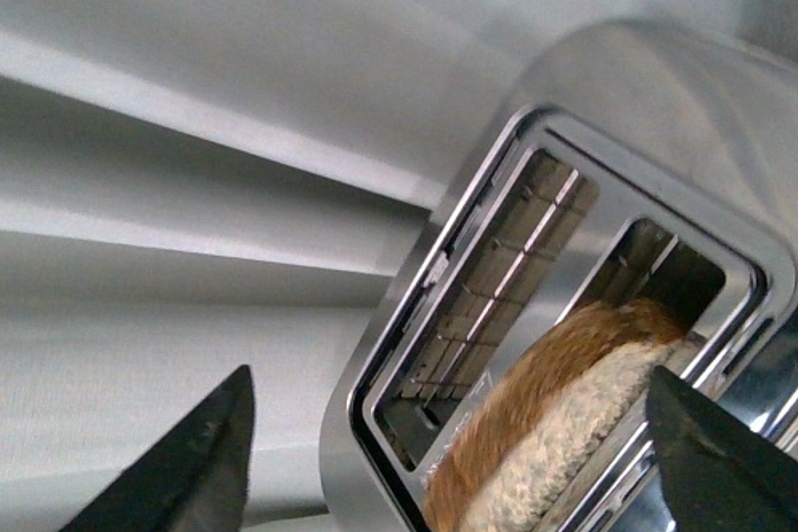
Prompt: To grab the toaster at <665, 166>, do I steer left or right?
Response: Right.

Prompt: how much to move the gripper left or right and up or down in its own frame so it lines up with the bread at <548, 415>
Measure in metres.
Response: Right 0.045 metres; down 0.086 metres.

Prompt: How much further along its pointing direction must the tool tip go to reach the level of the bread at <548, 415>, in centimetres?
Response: 7.8 centimetres.

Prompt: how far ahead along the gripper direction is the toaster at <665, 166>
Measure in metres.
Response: 0.112 metres.

